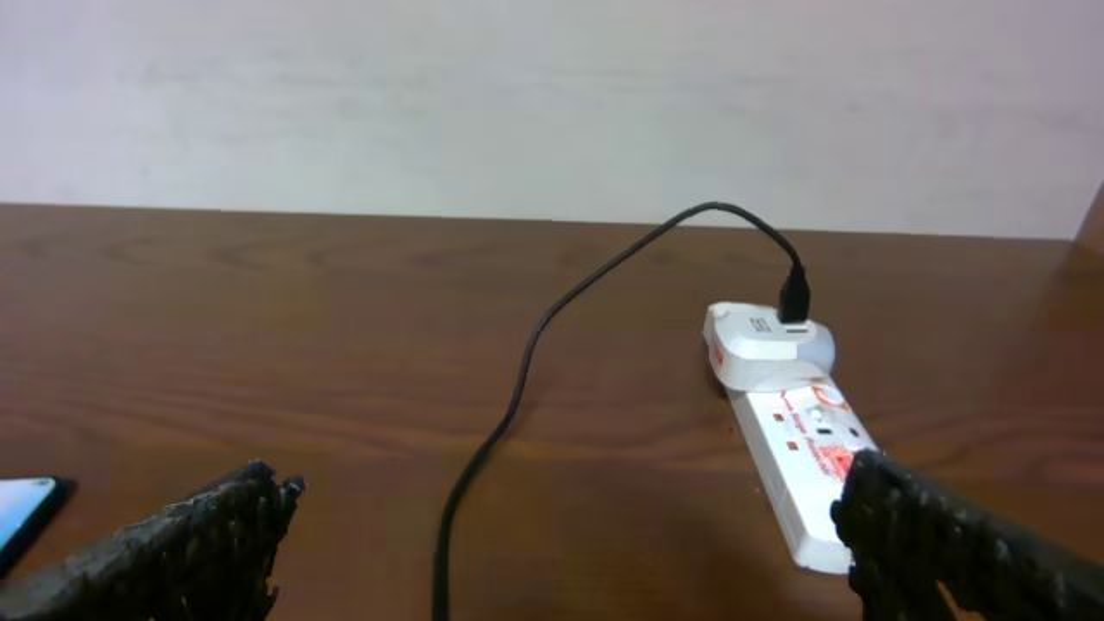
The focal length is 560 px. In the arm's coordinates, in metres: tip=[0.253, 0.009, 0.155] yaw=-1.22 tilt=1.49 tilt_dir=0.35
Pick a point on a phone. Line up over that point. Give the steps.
Phone: pixel (31, 497)
Spot straight below the gripper: below the picture
Gap right in the picture ≈ -0.266 m
Gap up in the picture ≈ 0.135 m
Picture right, in the arm's axes = (cos(yaw), sin(yaw)) = (cos(-1.22), sin(-1.22)) = (0.344, -0.939)
Picture up, in the arm's axes = (-sin(yaw), cos(yaw)) = (0.939, 0.344)
Move = gap right * picture right + gap up * picture up = -0.266 * (0.344, -0.939) + 0.135 * (0.939, 0.344) = (0.035, 0.296) m
New position = tip + move = (0.253, 0.009) + (0.035, 0.296) = (0.288, 0.305) m
Distance to move = sqrt(0.035^2 + 0.296^2) = 0.298 m
Lined up already (within 0.02 m)? 0.298 >= 0.02, so no
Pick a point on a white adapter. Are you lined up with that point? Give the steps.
White adapter: pixel (771, 359)
Spot straight below the gripper: below the picture
Gap right in the picture ≈ 0.131 m
Gap up in the picture ≈ 0.208 m
Picture right, in the arm's axes = (cos(yaw), sin(yaw)) = (cos(-1.22), sin(-1.22)) = (0.344, -0.939)
Picture up, in the arm's axes = (-sin(yaw), cos(yaw)) = (0.939, 0.344)
Move = gap right * picture right + gap up * picture up = 0.131 * (0.344, -0.939) + 0.208 * (0.939, 0.344) = (0.240, -0.051) m
New position = tip + move = (0.253, 0.009) + (0.240, -0.051) = (0.493, -0.042) m
Distance to move = sqrt(0.240^2 + (-0.051)^2) = 0.245 m
Lined up (within 0.02 m)? 0.245 >= 0.02, so no
